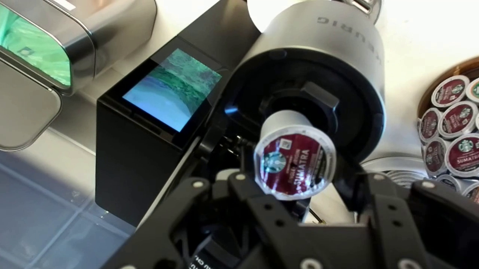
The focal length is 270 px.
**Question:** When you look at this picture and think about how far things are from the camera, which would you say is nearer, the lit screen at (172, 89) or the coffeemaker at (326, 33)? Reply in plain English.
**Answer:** Looking at the lit screen at (172, 89) and the coffeemaker at (326, 33), the camera sits closer to the coffeemaker.

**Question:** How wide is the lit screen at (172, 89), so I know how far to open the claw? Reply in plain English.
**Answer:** For the lit screen at (172, 89), the width is 5.6 centimeters.

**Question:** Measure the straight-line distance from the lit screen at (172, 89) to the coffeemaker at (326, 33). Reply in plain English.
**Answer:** The direct distance between the lit screen at (172, 89) and the coffeemaker at (326, 33) works out to 14.3 centimeters.

